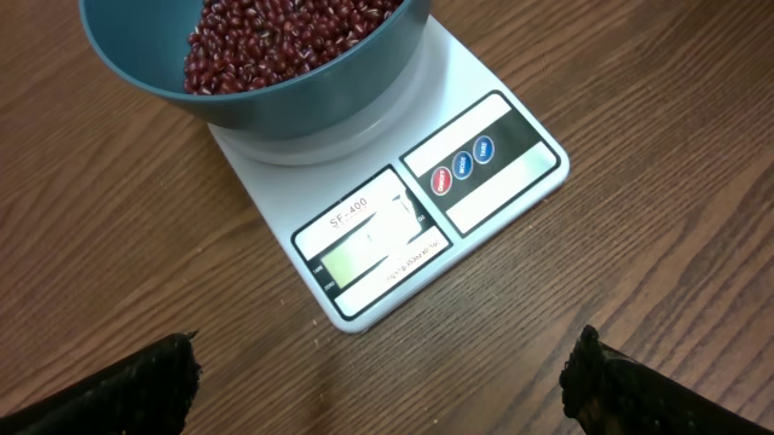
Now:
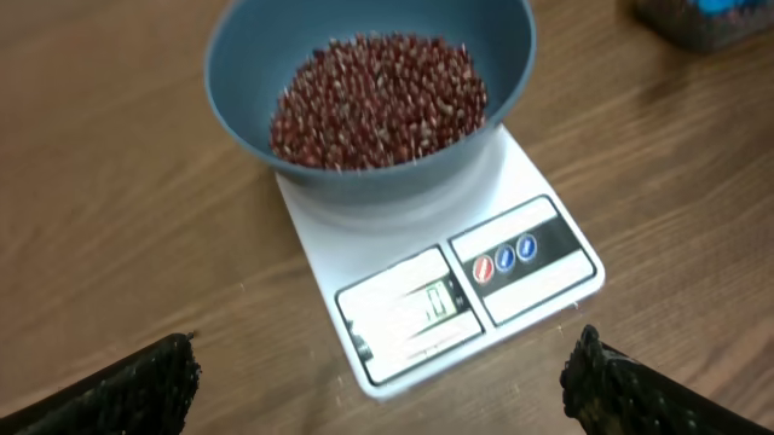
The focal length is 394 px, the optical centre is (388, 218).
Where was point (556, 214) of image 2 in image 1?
[511, 109]
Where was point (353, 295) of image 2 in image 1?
[310, 234]
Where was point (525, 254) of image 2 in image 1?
[483, 157]
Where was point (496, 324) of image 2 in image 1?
[463, 234]
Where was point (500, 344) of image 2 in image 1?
[470, 254]
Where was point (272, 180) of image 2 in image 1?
[208, 134]
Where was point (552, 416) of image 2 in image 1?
[533, 315]
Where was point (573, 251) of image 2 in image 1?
[534, 145]
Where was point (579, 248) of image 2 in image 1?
[540, 140]
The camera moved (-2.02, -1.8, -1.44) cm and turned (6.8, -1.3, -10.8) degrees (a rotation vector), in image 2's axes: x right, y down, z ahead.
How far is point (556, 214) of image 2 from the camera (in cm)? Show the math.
In image 1: (511, 109)
Lens distortion: small
With the camera's turn undone = (511, 109) rotated by (-6.8, 1.3, 10.8) degrees = (532, 182)
Disparity in y = 182 - 214 = -32 px
Pixels from centre = 182 - 218 = -36 px
Depth = (focal length * move down - pixels from centre * move ahead) / disparity = (394 * (-1.8) - (-36) * (-1.44)) / (-32) = (-709.2 - 51.84) / (-32) = -761.04 / (-32) = 23.8 cm
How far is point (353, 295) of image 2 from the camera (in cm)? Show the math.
In image 1: (310, 234)
Lens distortion: small
With the camera's turn undone = (310, 234) rotated by (-6.8, 1.3, 10.8) degrees = (312, 267)
Disparity in x = 312 - 353 = -41 px
Pixels from centre = 312 - 388 = -76 px
Depth = (focal length * move right - pixels from centre * move ahead) / disparity = (394 * (-2.02) - (-76) * (-1.44)) / (-41) = (-795.88 - 109.44) / (-41) = -905.32 / (-41) = 22.1 cm
